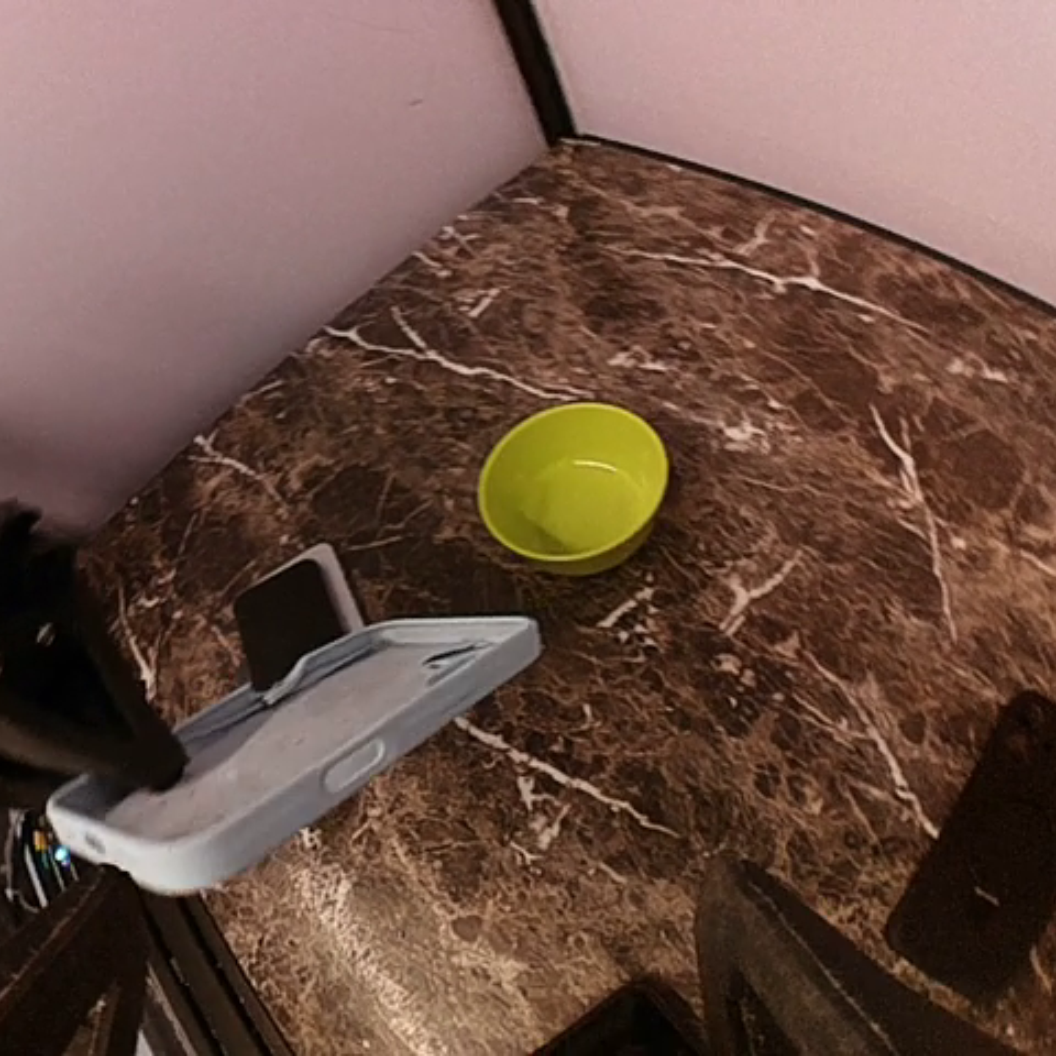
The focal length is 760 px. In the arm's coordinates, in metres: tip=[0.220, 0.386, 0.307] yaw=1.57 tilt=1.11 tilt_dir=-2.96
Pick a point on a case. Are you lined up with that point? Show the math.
Case: pixel (280, 753)
Spot straight below the gripper: (631, 972)
Offset right in the image ~ -0.063 m
Offset up in the image ~ 0.053 m
Image right, in the arm's axes = (cos(yaw), sin(yaw)) = (cos(1.57), sin(1.57)) = (0.001, 1.000)
Image up, in the arm's axes = (-sin(yaw), cos(yaw)) = (-1.000, 0.001)
Move = offset right * image right + offset up * image up = -0.063 * (0.001, 1.000) + 0.053 * (-1.000, 0.001) = (-0.053, -0.063) m
New position = tip + move = (0.220, 0.386) + (-0.053, -0.063) = (0.167, 0.323) m
Distance to move = sqrt((-0.053)**2 + (-0.063)**2) = 0.082 m
Lined up (within 0.02 m)? 0.082 >= 0.02, so no
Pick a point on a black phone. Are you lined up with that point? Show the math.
Black phone: pixel (287, 614)
Spot straight below the gripper: (631, 972)
Offset right in the image ~ -0.202 m
Offset up in the image ~ 0.242 m
Image right, in the arm's axes = (cos(yaw), sin(yaw)) = (cos(1.57), sin(1.57)) = (0.001, 1.000)
Image up, in the arm's axes = (-sin(yaw), cos(yaw)) = (-1.000, 0.001)
Move = offset right * image right + offset up * image up = -0.202 * (0.001, 1.000) + 0.242 * (-1.000, 0.001) = (-0.242, -0.202) m
New position = tip + move = (0.220, 0.386) + (-0.242, -0.202) = (-0.022, 0.184) m
Distance to move = sqrt((-0.242)**2 + (-0.202)**2) = 0.315 m
Lined up (within 0.02 m)? 0.315 >= 0.02, so no
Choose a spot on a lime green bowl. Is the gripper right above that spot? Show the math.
Lime green bowl: pixel (575, 482)
Spot straight below the gripper: (631, 972)
Offset right in the image ~ 0.003 m
Offset up in the image ~ 0.293 m
Image right, in the arm's axes = (cos(yaw), sin(yaw)) = (cos(1.57), sin(1.57)) = (0.001, 1.000)
Image up, in the arm's axes = (-sin(yaw), cos(yaw)) = (-1.000, 0.001)
Move = offset right * image right + offset up * image up = 0.003 * (0.001, 1.000) + 0.293 * (-1.000, 0.001) = (-0.293, 0.003) m
New position = tip + move = (0.220, 0.386) + (-0.293, 0.003) = (-0.073, 0.389) m
Distance to move = sqrt((-0.293)**2 + 0.003**2) = 0.293 m
Lined up (within 0.02 m)? 0.293 >= 0.02, so no
